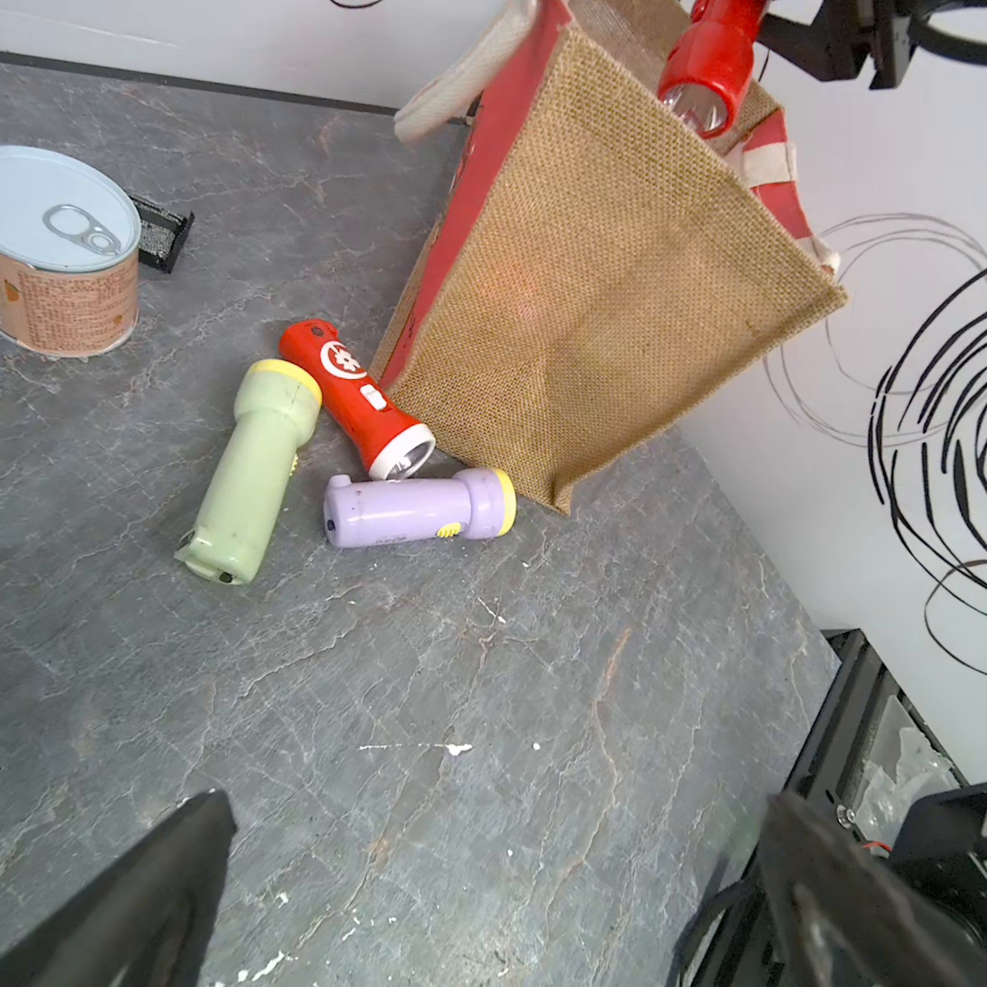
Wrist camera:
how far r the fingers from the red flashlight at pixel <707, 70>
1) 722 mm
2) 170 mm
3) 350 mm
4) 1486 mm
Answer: 3) 350 mm
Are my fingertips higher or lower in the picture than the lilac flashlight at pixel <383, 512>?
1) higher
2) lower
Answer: 2) lower
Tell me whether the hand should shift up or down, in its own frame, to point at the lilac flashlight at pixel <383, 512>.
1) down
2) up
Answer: 1) down
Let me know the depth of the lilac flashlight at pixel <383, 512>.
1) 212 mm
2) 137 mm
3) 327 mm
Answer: 3) 327 mm
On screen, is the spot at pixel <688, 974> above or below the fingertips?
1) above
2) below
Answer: 2) below
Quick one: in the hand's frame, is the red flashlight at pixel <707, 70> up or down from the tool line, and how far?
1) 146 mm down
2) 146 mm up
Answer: 2) 146 mm up
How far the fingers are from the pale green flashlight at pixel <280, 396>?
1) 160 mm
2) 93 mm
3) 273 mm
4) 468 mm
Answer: 3) 273 mm
